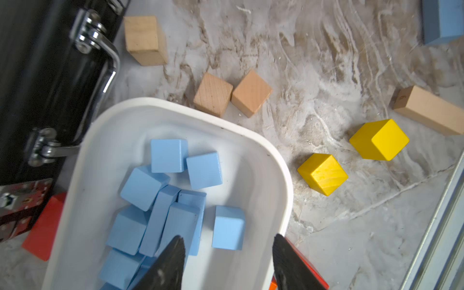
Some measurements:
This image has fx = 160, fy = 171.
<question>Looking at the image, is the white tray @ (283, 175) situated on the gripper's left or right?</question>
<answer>right</answer>
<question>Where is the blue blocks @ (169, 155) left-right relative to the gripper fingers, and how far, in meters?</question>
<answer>0.06 meters left</answer>
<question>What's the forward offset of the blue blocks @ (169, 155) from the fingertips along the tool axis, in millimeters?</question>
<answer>~72 millimeters</answer>
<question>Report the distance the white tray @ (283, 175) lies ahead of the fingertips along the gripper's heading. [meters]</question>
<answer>~0.04 meters</answer>
